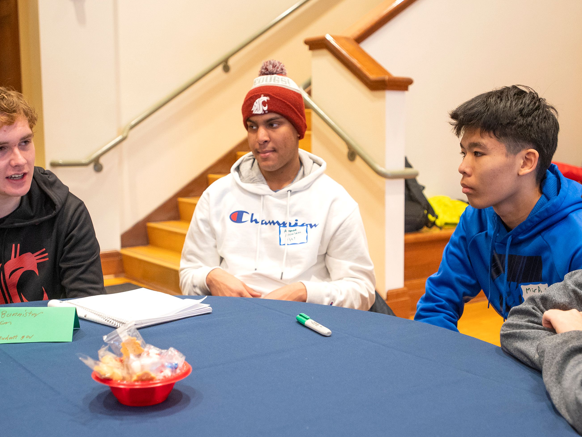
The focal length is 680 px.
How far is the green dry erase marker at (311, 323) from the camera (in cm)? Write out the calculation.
Opposite edges: (297, 315), (330, 335)
Physical size across the line of sight ~ 8.0 cm
Apparent size = sqrt((330 - 297)**2 + (335 - 315)**2) = 39 px
Distance from the camera = focal length * physical size / apparent size = 680 * 8.0 / 39 = 139.5 cm
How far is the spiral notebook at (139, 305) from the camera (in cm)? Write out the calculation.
Opposite edges: (48, 302), (211, 311)
Physical size across the line of sight ~ 36.5 cm
Apparent size = sqrt((211 - 48)**2 + (311 - 302)**2) = 163 px
Distance from the camera = focal length * physical size / apparent size = 680 * 36.5 / 163 = 152.3 cm
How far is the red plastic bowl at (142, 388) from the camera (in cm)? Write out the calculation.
Opposite edges: (92, 377), (191, 367)
Physical size across the line of sight ~ 14.7 cm
Apparent size = sqrt((191 - 92)**2 + (377 - 367)**2) = 100 px
Distance from the camera = focal length * physical size / apparent size = 680 * 14.7 / 100 = 100.0 cm
